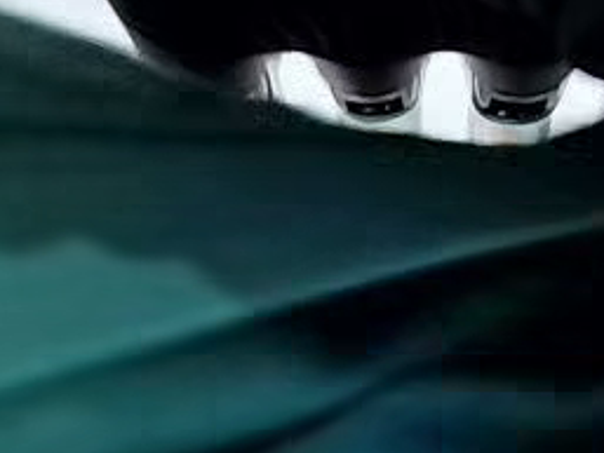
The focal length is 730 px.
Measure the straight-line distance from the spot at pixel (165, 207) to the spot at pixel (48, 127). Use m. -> A straight line from the spot at pixel (165, 207) to the spot at pixel (48, 127) would be 0.014 meters long.
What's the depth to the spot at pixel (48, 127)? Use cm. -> From the lens, the spot at pixel (48, 127) is about 8.5 centimeters away.
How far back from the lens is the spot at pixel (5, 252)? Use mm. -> The camera is separated from the spot at pixel (5, 252) by 88 millimeters.
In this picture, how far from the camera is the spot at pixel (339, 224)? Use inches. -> In this image, the depth of the spot at pixel (339, 224) is roughly 2.9 inches.
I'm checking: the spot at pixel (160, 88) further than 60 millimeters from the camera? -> yes
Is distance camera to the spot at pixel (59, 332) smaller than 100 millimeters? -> yes
